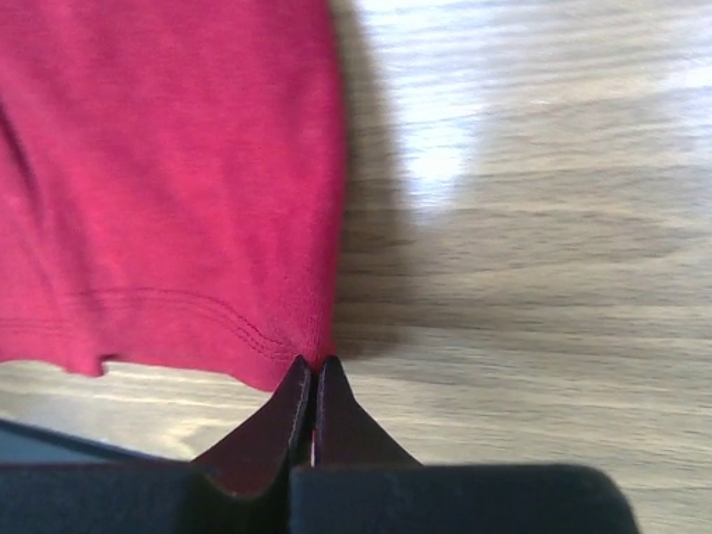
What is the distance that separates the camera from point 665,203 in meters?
0.12

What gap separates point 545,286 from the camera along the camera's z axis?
140 mm

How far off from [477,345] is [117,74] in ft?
0.42

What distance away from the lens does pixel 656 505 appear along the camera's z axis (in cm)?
15.5

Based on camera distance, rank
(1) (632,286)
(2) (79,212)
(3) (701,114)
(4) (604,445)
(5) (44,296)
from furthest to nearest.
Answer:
(5) (44,296) → (2) (79,212) → (4) (604,445) → (1) (632,286) → (3) (701,114)

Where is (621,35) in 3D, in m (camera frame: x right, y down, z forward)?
(0.052, -0.045, 0.110)

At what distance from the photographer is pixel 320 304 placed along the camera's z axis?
6.28 inches

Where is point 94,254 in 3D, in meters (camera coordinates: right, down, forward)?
(-0.095, -0.005, 0.197)

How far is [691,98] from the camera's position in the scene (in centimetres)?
11.0

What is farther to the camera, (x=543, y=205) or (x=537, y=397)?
(x=537, y=397)

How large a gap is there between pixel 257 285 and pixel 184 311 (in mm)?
37

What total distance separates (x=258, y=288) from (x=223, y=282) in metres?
0.01

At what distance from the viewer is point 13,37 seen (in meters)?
0.17

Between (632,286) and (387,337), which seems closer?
(632,286)

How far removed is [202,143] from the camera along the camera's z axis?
15.8 centimetres

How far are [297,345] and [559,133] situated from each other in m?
0.09

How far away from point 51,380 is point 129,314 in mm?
109

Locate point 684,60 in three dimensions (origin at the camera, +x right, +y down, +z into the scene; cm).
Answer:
(6.3, -3.9, 10.8)

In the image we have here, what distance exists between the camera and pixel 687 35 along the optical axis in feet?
0.35

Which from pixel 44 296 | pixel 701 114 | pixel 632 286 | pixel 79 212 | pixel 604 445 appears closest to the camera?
pixel 701 114

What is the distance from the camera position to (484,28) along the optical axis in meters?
0.12

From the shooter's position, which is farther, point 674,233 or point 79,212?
point 79,212
